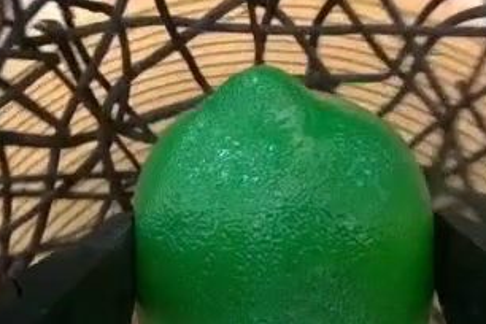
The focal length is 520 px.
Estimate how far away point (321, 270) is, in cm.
8.5
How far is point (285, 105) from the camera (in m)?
0.095
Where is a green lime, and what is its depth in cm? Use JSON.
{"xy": [277, 254], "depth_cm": 8.6}
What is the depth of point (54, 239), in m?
0.185
